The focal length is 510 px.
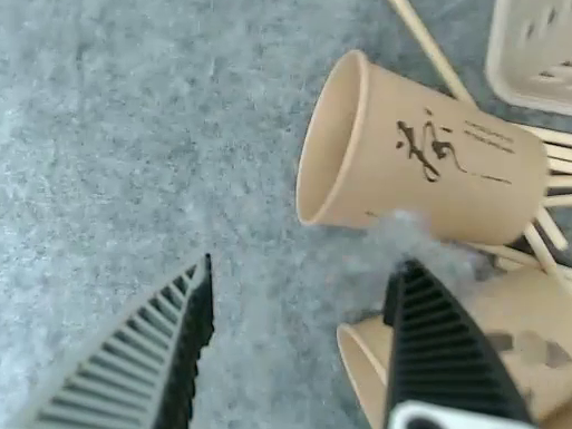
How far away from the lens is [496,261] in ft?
0.784

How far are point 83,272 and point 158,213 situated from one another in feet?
0.143

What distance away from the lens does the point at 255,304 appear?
235mm

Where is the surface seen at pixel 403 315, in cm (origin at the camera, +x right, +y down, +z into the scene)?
(2.5, 2.2, 11.0)

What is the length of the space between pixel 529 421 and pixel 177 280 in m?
0.077

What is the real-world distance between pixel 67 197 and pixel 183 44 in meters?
0.086

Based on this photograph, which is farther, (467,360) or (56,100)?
(56,100)

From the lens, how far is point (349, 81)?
21.9cm

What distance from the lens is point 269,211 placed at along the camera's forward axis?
9.08 inches

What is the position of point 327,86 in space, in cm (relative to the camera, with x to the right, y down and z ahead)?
(1.8, -5.6, 22.3)

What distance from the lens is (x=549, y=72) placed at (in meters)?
0.208

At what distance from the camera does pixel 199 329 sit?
4.52 inches

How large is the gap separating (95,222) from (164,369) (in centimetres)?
14.9

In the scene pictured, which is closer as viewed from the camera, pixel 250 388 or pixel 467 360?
pixel 467 360

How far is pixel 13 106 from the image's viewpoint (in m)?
0.217

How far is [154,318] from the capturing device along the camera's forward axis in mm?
106

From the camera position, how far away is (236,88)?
22.5 cm

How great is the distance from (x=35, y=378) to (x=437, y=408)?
0.211m

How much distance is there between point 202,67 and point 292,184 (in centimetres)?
6.6

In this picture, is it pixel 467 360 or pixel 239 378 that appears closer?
pixel 467 360

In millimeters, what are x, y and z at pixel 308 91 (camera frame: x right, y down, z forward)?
(10, -55, 229)
